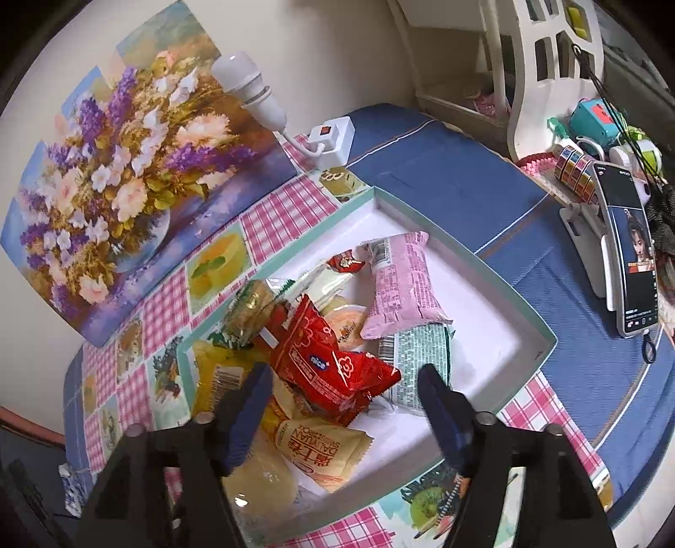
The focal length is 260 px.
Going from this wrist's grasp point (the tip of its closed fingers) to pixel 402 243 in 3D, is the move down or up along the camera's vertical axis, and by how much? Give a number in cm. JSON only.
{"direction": "up", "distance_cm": 7.9}

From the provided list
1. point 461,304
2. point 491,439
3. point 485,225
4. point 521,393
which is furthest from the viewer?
point 485,225

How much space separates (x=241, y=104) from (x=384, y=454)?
0.34m

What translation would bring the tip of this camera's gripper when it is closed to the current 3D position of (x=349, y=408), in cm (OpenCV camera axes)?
(0.4, 4.2, 4.2)

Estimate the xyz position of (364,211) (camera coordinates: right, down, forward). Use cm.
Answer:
(2.5, -9.3, 27.3)

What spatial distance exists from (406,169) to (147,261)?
1.405ft

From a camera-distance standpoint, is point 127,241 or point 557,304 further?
point 127,241

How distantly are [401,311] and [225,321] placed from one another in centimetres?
14.7

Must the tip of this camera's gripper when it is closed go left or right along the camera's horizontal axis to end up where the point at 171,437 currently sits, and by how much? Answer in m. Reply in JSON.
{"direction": "left", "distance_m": 0.057}

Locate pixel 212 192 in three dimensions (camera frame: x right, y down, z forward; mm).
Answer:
(-195, -158, 332)

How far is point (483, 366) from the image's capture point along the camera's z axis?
0.568 ft

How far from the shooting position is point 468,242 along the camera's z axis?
0.23m

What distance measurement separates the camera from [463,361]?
0.18 metres

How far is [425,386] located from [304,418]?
112mm

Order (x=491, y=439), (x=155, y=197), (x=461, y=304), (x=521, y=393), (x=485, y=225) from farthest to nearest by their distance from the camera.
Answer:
(x=155, y=197), (x=485, y=225), (x=461, y=304), (x=521, y=393), (x=491, y=439)

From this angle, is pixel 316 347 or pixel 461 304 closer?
pixel 316 347

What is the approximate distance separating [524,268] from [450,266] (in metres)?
0.07

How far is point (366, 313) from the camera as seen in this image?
0.640ft

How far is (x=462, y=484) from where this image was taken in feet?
0.46

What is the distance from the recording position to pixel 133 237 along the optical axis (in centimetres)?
31.4

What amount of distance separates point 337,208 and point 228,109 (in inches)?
8.66

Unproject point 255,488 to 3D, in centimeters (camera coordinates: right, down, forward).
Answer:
(-6.3, 13.8, 14.2)

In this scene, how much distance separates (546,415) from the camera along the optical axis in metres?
0.14

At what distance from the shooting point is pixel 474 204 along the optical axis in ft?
0.79

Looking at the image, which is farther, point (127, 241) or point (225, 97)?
point (127, 241)

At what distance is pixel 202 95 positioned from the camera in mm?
238

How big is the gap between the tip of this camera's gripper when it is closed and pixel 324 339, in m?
0.03
